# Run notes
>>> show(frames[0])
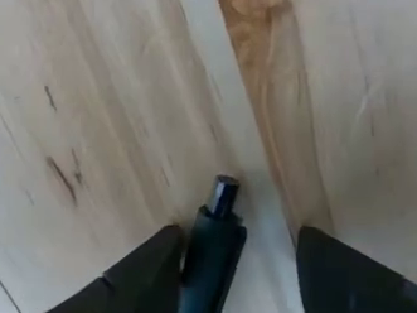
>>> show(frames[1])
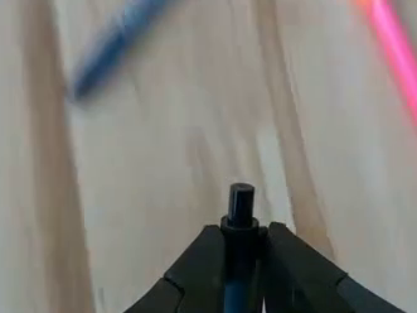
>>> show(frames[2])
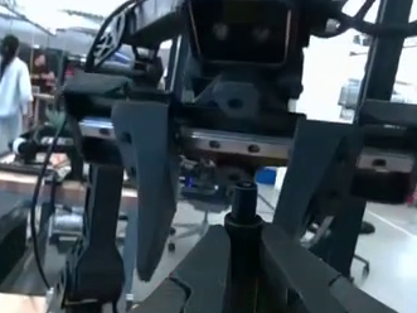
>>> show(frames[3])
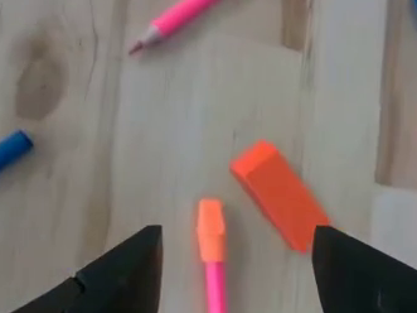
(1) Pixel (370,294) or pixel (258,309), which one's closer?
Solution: pixel (370,294)
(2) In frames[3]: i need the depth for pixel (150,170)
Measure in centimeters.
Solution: 16.9
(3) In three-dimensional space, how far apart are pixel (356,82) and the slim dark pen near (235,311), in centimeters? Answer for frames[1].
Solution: 12.8
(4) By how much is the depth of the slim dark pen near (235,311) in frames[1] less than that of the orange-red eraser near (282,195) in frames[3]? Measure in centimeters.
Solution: 8.0
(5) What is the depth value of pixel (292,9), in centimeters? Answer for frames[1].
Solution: 19.0
